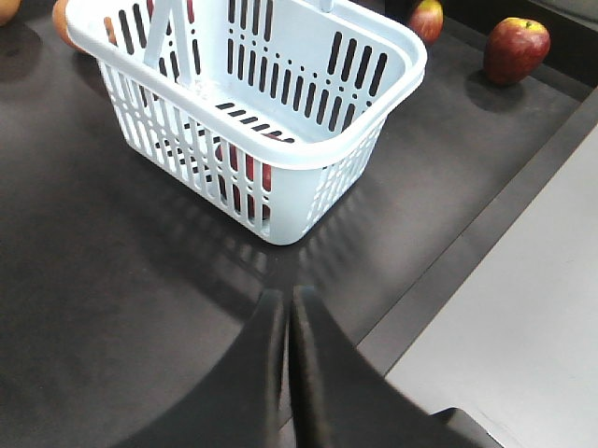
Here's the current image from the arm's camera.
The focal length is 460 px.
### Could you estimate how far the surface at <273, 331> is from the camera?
approx. 9.1cm

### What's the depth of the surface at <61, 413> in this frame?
approx. 32.1cm

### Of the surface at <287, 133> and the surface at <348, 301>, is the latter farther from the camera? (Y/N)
N

